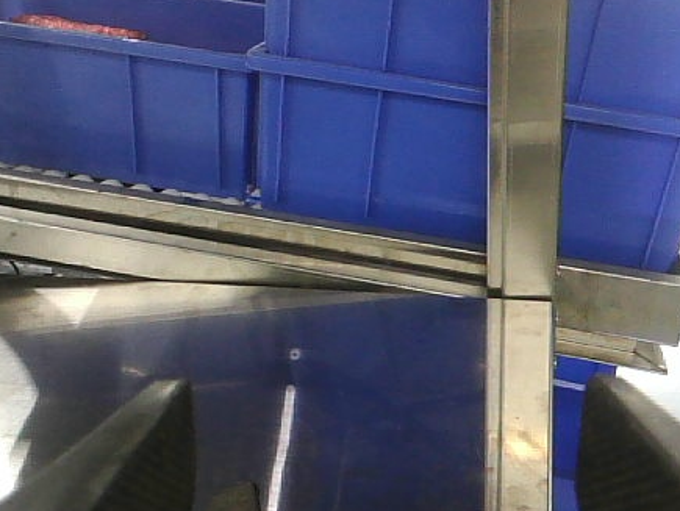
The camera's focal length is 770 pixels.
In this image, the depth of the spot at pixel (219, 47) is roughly 45.0 inches.
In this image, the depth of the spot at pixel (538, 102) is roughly 25.3 inches.
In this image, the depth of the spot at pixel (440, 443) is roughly 21.1 inches.
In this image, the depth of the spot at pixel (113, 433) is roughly 3.9 inches.
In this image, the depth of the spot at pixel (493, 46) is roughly 25.2 inches.
